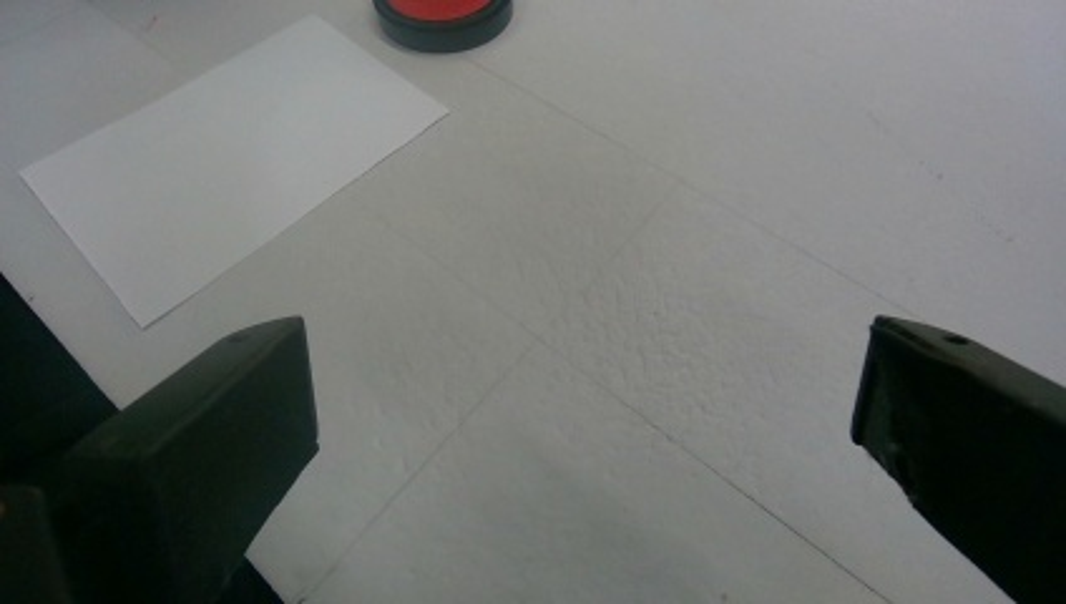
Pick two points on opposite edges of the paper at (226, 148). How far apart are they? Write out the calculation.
Real span ≈ 14.6 cm
Edges: (82, 250), (364, 51)
Span in the image = √((364 - 82)² + (250 - 51)²) = 345 px
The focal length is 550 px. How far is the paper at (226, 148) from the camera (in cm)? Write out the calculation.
Depth = focal length · real span / span in the image = 550 · 14.6 / 345 = 23.3 cm
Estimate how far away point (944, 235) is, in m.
0.211
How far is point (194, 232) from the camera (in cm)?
21.2
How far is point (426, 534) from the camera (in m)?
0.161
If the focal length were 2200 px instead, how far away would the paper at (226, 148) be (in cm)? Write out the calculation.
Depth = focal length · real span / span in the image = 2200 · 14.6 / 345 = 93.1 cm
